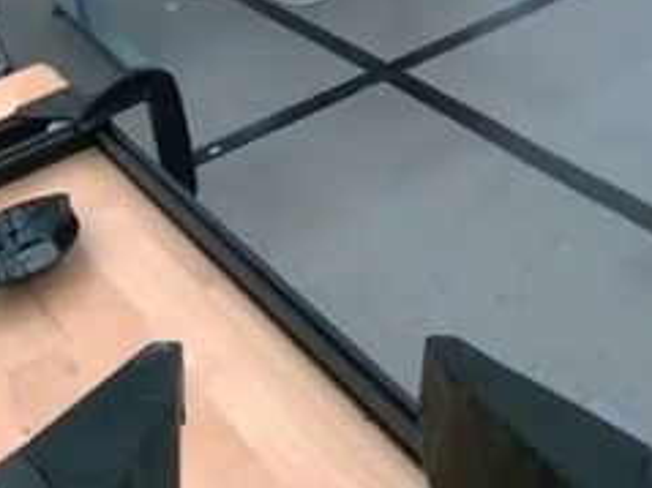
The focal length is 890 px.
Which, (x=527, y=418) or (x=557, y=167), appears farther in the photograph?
(x=557, y=167)

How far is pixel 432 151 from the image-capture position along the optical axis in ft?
7.032

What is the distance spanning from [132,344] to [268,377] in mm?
97

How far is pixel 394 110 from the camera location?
90.18 inches

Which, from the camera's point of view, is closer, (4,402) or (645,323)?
(4,402)

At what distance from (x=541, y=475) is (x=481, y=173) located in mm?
2021

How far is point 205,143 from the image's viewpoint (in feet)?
7.390

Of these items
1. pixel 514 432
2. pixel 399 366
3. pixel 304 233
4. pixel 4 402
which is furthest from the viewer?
pixel 304 233

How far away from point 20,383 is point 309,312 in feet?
0.625

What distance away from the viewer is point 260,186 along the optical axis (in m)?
2.092

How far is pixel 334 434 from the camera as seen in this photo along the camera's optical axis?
50.5 centimetres

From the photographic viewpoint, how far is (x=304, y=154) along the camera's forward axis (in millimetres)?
2176

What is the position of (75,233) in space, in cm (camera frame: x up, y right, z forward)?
(0.8, -18.4, 62.6)

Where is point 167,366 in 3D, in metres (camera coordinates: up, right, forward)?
(-0.013, -0.017, 0.095)

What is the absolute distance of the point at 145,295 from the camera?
602 mm

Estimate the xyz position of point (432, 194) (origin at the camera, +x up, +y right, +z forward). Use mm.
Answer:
(110, 228, 2017)

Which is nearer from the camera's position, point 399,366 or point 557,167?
point 399,366

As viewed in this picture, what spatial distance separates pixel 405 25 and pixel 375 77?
11.60 inches

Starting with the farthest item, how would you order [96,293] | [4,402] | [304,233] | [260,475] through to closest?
1. [304,233]
2. [96,293]
3. [4,402]
4. [260,475]

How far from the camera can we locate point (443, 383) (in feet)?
0.327

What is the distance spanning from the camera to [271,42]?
2635 millimetres

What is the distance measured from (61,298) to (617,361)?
1241mm

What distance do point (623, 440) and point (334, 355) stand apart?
453 mm
